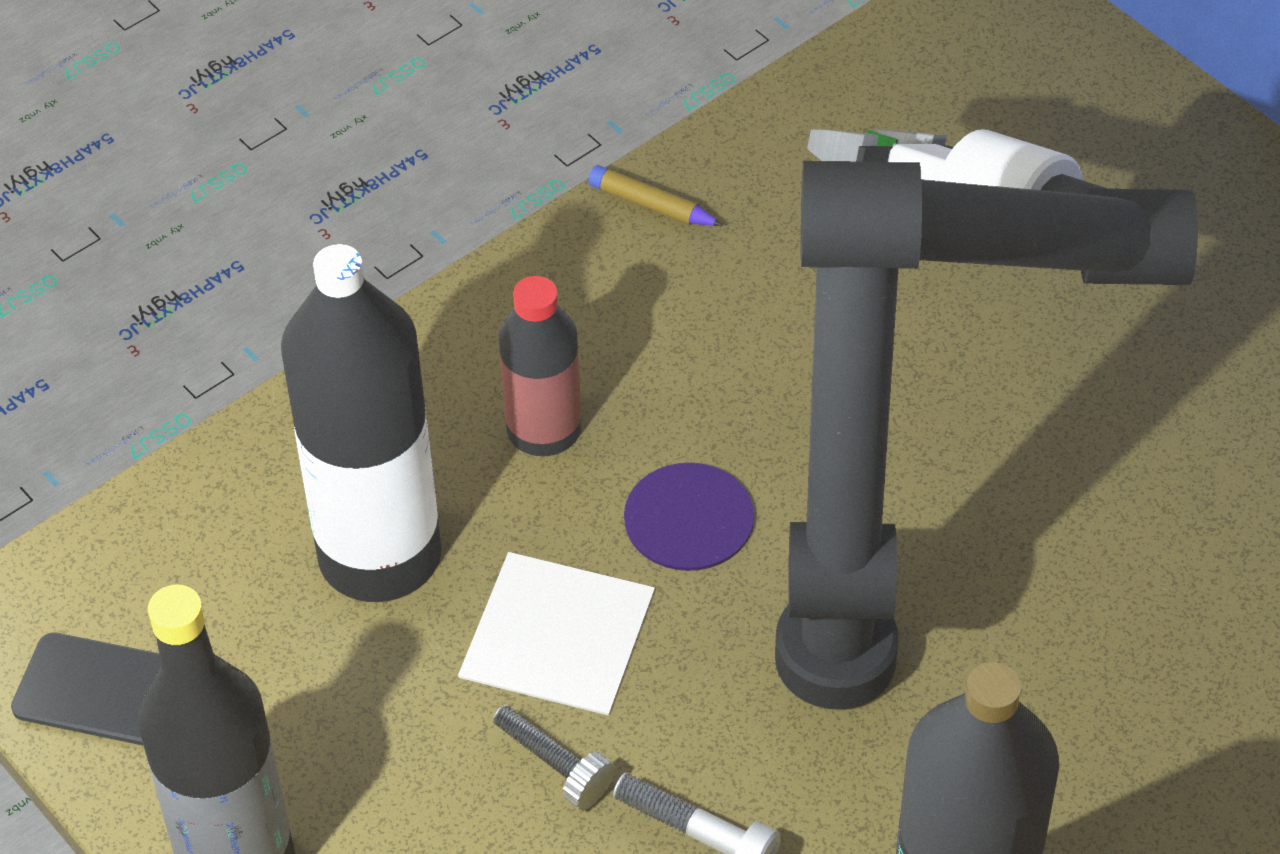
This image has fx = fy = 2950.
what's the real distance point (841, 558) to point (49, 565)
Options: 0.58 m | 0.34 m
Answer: 0.58 m
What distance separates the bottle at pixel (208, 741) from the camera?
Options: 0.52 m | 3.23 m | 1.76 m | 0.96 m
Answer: 1.76 m
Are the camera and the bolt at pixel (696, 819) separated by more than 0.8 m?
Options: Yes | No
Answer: Yes
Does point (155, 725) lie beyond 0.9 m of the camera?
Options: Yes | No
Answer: Yes
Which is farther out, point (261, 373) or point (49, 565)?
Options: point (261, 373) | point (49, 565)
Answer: point (261, 373)
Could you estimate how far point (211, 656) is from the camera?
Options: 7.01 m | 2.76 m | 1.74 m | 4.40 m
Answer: 1.74 m
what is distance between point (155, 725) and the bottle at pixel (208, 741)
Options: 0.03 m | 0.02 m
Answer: 0.03 m
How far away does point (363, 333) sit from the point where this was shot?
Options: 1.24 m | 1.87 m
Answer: 1.87 m
